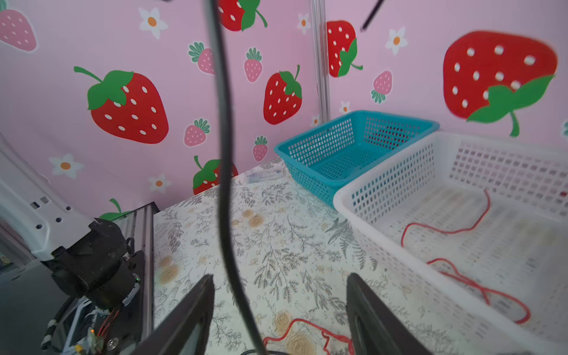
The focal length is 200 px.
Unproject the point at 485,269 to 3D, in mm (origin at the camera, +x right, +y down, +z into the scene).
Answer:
(302, 134, 292)

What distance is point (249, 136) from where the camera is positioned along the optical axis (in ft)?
2.41

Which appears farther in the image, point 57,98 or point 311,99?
point 311,99

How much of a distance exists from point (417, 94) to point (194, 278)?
69.0cm

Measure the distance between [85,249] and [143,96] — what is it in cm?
39.7

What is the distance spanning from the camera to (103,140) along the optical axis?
20.83 inches

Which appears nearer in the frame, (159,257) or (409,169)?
(409,169)

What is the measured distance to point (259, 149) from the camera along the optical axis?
774 millimetres

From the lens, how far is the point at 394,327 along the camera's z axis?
62 mm

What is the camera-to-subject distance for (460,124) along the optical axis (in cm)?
48.7

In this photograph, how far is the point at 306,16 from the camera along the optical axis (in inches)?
27.36

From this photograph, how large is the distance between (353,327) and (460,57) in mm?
601

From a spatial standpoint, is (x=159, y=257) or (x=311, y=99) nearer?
(x=159, y=257)

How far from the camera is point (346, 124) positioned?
65.9 centimetres

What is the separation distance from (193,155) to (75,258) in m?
0.41

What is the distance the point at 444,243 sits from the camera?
0.34 metres

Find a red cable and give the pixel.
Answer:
(448, 232)

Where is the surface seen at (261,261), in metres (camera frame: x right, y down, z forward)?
(-0.037, 0.161, 0.387)
